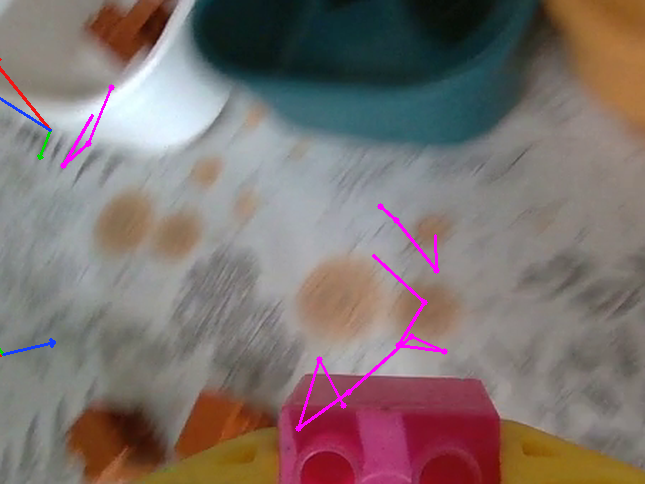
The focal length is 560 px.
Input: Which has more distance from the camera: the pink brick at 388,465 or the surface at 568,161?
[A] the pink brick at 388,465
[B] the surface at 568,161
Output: B
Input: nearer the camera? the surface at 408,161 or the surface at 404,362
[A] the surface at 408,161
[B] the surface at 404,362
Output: B
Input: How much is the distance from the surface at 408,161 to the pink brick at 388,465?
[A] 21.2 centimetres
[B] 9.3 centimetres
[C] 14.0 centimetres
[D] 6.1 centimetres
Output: A
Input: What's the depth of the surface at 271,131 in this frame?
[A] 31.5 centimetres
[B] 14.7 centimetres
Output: A
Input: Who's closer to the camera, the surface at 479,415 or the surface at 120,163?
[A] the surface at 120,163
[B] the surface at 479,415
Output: B
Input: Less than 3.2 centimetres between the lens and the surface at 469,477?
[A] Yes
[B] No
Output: B
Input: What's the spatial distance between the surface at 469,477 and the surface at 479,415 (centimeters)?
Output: 0.8 centimetres.
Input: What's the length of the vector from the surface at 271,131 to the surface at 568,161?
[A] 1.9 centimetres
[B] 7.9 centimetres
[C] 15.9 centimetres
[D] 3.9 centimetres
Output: C
